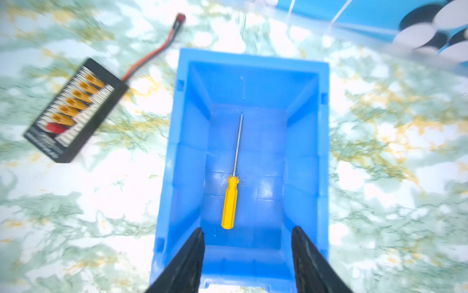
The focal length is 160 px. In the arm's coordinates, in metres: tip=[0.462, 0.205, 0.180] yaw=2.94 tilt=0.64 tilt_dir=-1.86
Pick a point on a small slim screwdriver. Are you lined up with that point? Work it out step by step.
Small slim screwdriver: pixel (231, 193)
Spot straight below the gripper: (231, 201)
Error right in the image ≈ 0.000 m
Error up in the image ≈ 0.010 m
Image right, in the arm's axes = (cos(yaw), sin(yaw)) = (cos(2.94), sin(2.94)) = (-0.980, 0.200)
Image up, in the arm's axes = (-sin(yaw), cos(yaw)) = (-0.200, -0.980)
Move = error right · image right + error up · image up = 0.000 · (-0.980, 0.200) + 0.010 · (-0.200, -0.980) = (-0.002, -0.010) m
Goal = tip + move = (0.462, 0.205) + (-0.002, -0.010) = (0.460, 0.195) m
Distance to move = √((-0.002)² + (-0.010)²) = 0.010 m
Lined up (within 0.02 m)? 0.010 < 0.02, so yes
